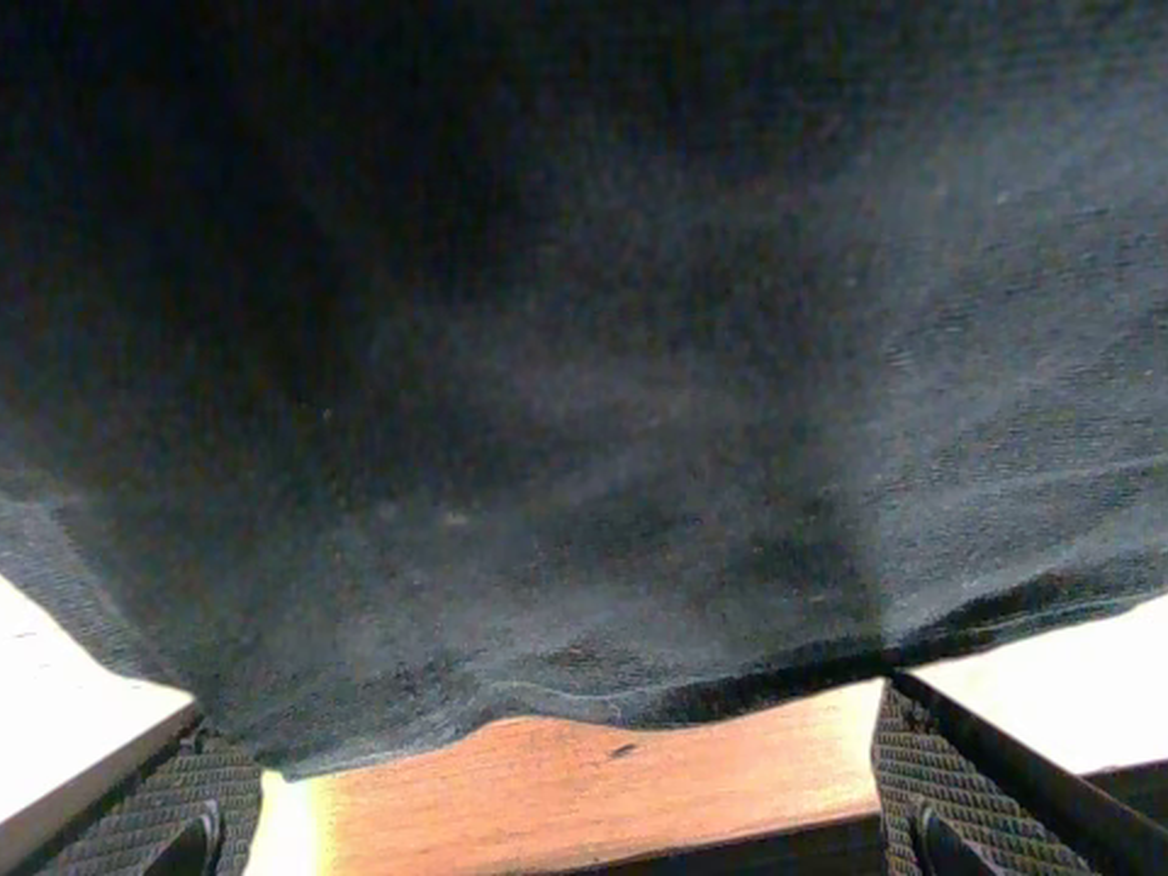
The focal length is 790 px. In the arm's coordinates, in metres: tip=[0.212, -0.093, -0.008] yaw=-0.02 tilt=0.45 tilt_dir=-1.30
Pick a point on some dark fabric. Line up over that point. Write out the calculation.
Dark fabric: at (626, 363)
Where the gripper would land: (557, 671)
Gap right in the image ≈ 0.006 m
Gap up in the image ≈ 0.054 m
Image right, in the arm's axes = (cos(yaw), sin(yaw)) = (cos(-0.02), sin(-0.02)) = (1.000, -0.020)
Image up, in the arm's axes = (-sin(yaw), cos(yaw)) = (0.020, 1.000)
Move = gap right · image right + gap up · image up = 0.006 · (1.000, -0.020) + 0.054 · (0.020, 1.000) = (0.007, 0.054) m
Goal = tip + move = (0.212, -0.093) + (0.007, 0.054) = (0.219, -0.039) m
Length of the move = √(0.007² + 0.054²) = 0.054 m
Lined up to begin with (within 0.02 m)? 0.054 ≥ 0.02, so no
